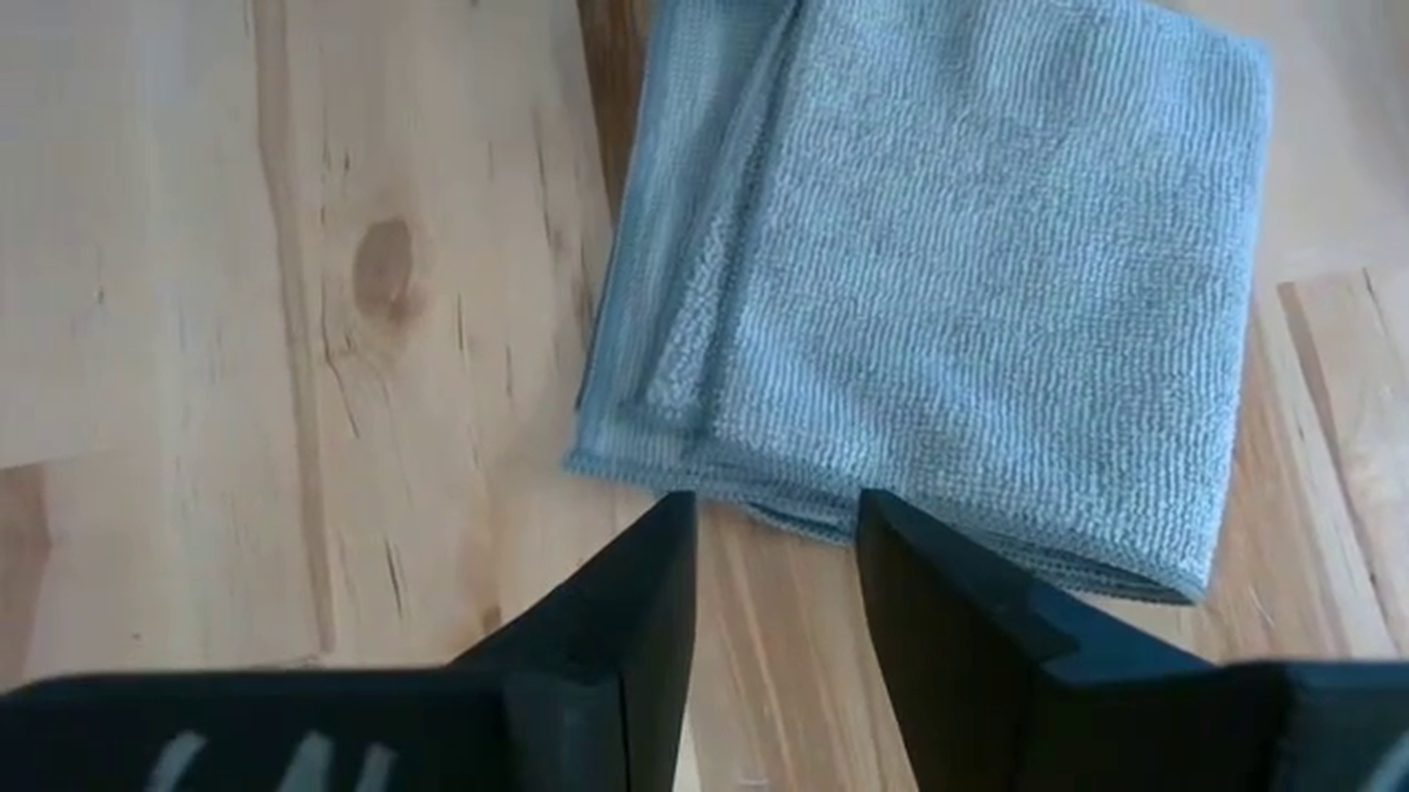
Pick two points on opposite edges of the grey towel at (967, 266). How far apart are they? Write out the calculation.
Real size ≈ 15.7 cm
Endpoints: (625, 200), (1245, 321)
Size in the image = sqrt((1245 - 625)^2 + (321 - 200)^2) = 632 px
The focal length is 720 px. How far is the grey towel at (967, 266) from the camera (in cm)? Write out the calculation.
Depth = focal length * real size / size in the image = 720 * 15.7 / 632 = 17.9 cm
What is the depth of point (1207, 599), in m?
0.181
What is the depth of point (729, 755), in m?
0.178
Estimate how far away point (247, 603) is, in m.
0.186
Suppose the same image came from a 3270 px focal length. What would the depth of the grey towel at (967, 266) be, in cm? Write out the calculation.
Depth = focal length * real size / size in the image = 3270 * 15.7 / 632 = 81.2 cm
